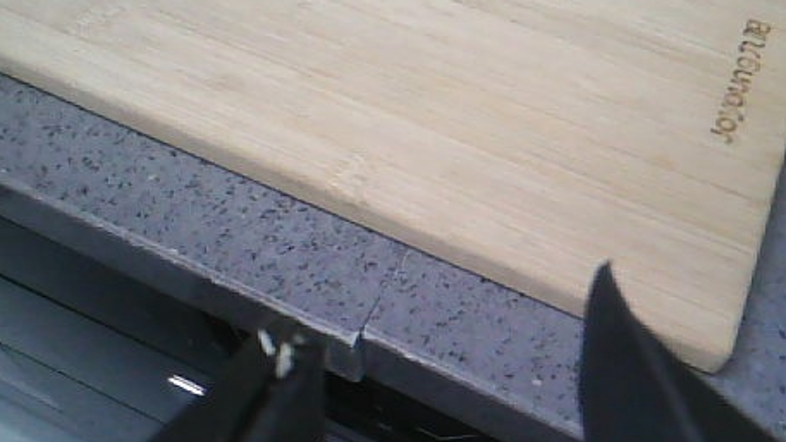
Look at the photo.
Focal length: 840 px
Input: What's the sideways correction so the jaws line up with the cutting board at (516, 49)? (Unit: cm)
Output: 3.1 cm right.
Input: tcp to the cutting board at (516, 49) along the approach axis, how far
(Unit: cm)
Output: 24.1 cm.
